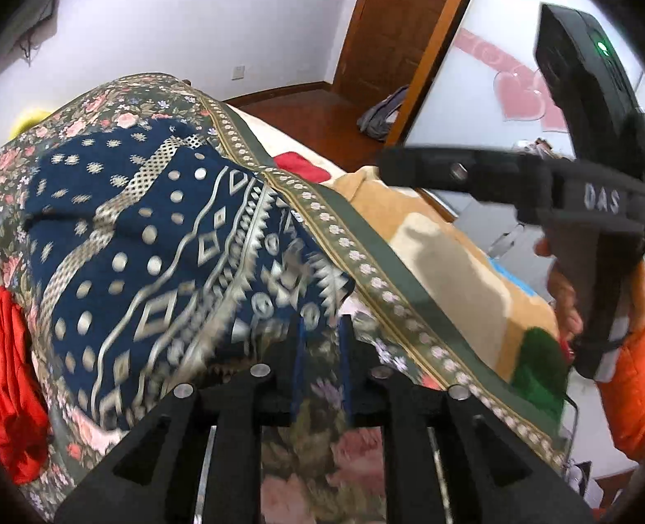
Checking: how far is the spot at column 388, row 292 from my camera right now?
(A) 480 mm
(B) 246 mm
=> B
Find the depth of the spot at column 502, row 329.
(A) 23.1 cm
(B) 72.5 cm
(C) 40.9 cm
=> A
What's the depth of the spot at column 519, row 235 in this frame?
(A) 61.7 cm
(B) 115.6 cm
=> A
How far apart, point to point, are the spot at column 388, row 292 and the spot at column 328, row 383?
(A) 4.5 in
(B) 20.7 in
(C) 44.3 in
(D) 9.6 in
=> A
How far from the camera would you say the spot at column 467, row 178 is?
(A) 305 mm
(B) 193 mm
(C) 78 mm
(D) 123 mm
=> C
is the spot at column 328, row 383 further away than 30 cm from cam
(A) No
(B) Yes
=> A
